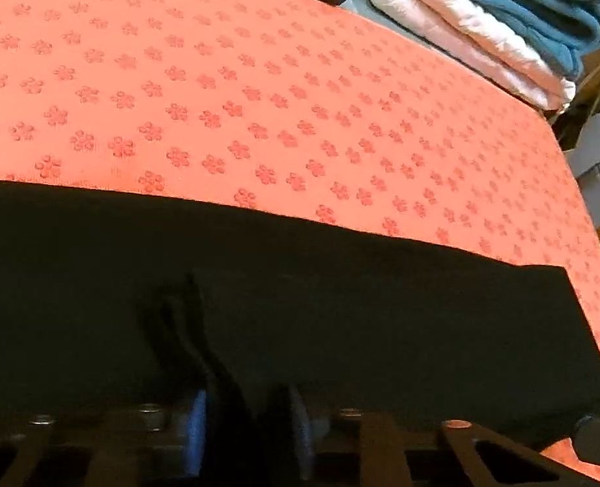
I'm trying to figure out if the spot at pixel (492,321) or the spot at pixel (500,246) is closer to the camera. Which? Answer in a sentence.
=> In the comparison between the spot at pixel (492,321) and the spot at pixel (500,246), the closer to the camera is the spot at pixel (492,321).
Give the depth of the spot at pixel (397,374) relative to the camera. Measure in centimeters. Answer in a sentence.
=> The range from the camera to the spot at pixel (397,374) is 19.9 centimetres.
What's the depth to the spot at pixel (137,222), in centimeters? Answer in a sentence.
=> From the lens, the spot at pixel (137,222) is about 18.0 centimetres away.
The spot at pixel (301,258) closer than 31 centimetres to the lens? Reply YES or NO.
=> YES
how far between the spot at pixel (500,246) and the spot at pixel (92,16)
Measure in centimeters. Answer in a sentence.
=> The 3D distance between the spot at pixel (500,246) and the spot at pixel (92,16) comes to 30.5 centimetres.
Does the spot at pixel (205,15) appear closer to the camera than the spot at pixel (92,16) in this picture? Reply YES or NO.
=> NO
